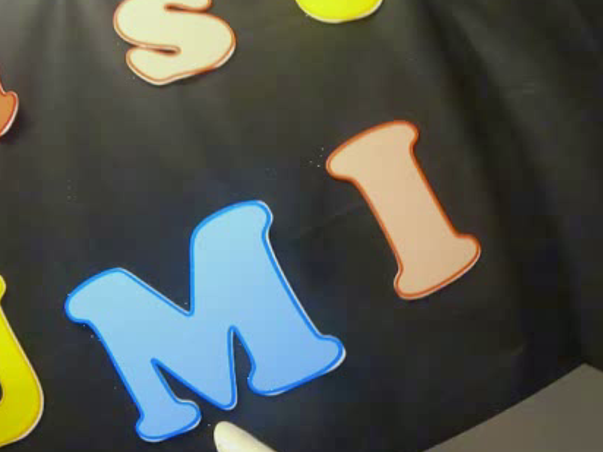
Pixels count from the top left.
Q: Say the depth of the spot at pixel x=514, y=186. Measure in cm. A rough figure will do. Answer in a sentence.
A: The camera is separated from the spot at pixel x=514, y=186 by 75 centimeters.
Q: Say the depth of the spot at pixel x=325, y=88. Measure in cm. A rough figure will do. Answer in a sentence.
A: The camera is separated from the spot at pixel x=325, y=88 by 76 centimeters.
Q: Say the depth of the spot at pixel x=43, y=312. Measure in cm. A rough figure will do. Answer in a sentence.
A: The camera is separated from the spot at pixel x=43, y=312 by 66 centimeters.
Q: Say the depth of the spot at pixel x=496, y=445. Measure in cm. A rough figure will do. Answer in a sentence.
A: The camera is separated from the spot at pixel x=496, y=445 by 32 centimeters.
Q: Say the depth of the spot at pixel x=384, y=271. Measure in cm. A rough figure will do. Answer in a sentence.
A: The camera is separated from the spot at pixel x=384, y=271 by 73 centimeters.
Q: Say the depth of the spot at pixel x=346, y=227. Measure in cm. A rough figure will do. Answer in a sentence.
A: The camera is separated from the spot at pixel x=346, y=227 by 73 centimeters.
